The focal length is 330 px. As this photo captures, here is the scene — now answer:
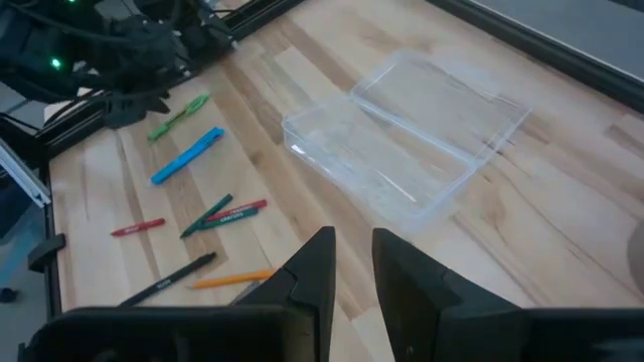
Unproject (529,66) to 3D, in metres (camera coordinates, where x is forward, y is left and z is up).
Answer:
(0.441, -0.281, 0.159)

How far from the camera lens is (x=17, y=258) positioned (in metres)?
0.51

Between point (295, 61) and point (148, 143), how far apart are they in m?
0.29

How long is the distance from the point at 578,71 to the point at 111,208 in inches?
26.86

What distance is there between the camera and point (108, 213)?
1.641ft

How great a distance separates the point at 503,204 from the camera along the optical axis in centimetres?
35.9

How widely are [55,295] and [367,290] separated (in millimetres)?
432

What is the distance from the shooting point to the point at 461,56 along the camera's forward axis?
0.48 metres

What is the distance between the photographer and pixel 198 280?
40.5cm

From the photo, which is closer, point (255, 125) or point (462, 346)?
point (462, 346)

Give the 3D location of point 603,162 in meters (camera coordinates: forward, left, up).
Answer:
(0.355, -0.307, 0.023)

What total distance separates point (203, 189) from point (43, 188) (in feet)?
1.04

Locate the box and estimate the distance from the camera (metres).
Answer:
(404, 151), 0.424 metres

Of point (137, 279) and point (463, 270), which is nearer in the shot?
point (463, 270)

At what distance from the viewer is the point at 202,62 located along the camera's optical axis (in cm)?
63.0

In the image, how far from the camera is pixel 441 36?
0.51 meters

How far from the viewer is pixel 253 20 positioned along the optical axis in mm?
642

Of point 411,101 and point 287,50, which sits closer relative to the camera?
point 411,101
